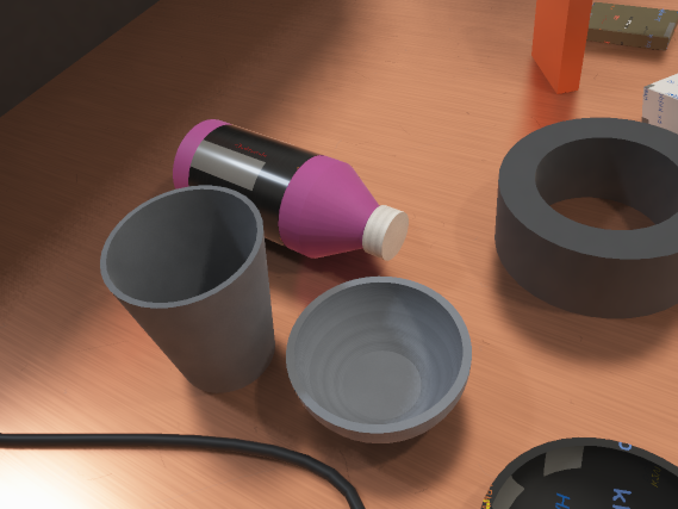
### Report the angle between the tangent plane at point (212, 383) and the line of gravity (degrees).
8

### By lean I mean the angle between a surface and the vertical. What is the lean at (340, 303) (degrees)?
11

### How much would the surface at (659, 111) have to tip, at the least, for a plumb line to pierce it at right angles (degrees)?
90

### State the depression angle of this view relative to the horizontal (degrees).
47

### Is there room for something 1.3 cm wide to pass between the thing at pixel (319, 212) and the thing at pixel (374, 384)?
Yes.

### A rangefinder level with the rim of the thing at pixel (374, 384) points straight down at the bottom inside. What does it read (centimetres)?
3.4

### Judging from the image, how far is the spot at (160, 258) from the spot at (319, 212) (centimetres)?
9.3

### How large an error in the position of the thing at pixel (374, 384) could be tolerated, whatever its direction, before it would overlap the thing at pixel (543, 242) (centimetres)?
5.8

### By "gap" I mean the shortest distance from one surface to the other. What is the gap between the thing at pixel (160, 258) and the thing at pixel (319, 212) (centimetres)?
3.4

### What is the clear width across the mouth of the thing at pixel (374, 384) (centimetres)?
8.2

